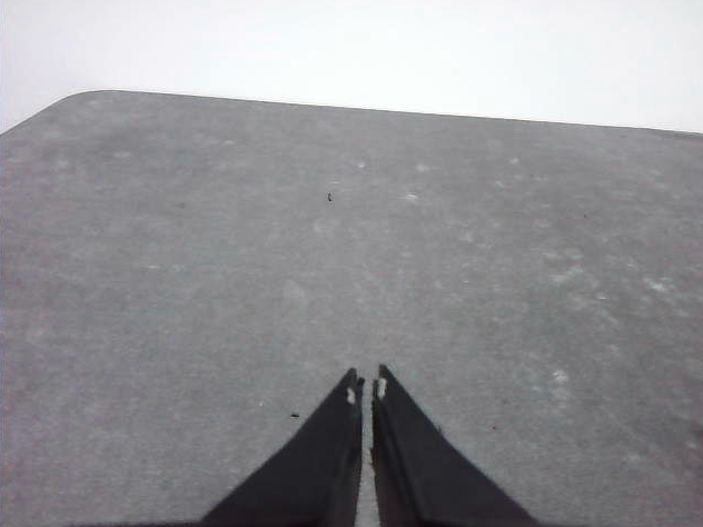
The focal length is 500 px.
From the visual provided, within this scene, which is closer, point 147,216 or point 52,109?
point 147,216

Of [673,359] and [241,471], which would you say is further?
[673,359]

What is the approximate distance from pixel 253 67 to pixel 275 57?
33mm

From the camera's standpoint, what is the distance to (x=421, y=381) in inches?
10.97

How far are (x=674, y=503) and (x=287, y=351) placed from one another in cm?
20.4

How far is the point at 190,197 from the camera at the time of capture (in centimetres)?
44.5

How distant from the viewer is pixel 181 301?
32.5 centimetres

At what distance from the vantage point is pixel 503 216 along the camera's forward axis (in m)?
0.455

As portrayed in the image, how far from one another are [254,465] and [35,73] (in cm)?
68.3

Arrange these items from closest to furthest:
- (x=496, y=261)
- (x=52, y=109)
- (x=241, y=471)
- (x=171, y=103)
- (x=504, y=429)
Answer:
(x=241, y=471)
(x=504, y=429)
(x=496, y=261)
(x=52, y=109)
(x=171, y=103)

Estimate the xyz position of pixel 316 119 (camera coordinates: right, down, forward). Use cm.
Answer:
(-4.5, -18.6, 65.3)

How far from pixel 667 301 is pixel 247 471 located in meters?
0.309

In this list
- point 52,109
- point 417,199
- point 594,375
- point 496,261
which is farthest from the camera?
point 52,109

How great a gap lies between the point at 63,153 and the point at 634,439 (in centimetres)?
53.1

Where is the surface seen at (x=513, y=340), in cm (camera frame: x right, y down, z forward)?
(10.1, 4.8, 31.2)

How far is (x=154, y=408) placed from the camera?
10.01 inches

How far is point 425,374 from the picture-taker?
284 millimetres

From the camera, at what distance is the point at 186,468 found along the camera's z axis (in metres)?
0.228

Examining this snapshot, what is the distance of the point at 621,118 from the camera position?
702 mm

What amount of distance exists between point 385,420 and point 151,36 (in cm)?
69.6

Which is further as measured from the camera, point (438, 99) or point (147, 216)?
point (438, 99)

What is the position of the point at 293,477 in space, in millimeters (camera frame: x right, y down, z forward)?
(-9, 33, 78)

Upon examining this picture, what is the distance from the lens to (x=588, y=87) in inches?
26.75
